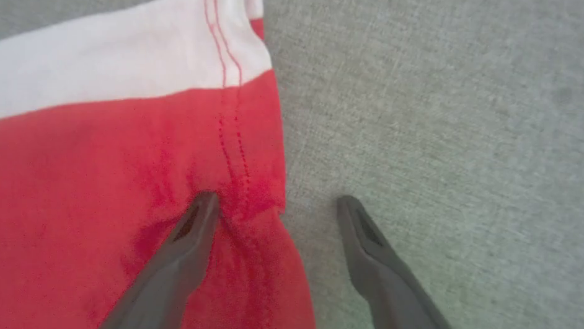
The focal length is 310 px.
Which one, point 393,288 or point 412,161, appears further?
point 412,161

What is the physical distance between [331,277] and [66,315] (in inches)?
3.64

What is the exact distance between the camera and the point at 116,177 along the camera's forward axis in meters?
0.10

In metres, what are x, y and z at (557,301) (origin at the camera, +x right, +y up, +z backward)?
(0.082, -0.042, -0.096)

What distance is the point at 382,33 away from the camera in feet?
0.34

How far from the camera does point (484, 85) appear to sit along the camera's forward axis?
10.1 cm

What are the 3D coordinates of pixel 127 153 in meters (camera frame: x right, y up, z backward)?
(-0.059, 0.004, -0.105)

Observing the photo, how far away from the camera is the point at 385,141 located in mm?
102

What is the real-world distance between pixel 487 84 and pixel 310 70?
0.06 meters

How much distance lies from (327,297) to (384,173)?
44 mm

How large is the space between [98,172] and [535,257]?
14.7 centimetres

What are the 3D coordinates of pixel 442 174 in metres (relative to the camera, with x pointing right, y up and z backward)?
(0.047, -0.003, -0.100)

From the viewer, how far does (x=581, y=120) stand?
0.10 metres

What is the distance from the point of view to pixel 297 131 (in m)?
0.10

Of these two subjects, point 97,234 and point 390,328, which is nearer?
point 390,328

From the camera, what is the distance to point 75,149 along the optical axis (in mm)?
104

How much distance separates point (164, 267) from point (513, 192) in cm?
10.4

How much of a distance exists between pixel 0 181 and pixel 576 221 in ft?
0.64

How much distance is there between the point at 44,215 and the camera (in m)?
0.10

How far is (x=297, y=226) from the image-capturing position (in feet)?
0.33

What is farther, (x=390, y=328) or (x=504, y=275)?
(x=504, y=275)
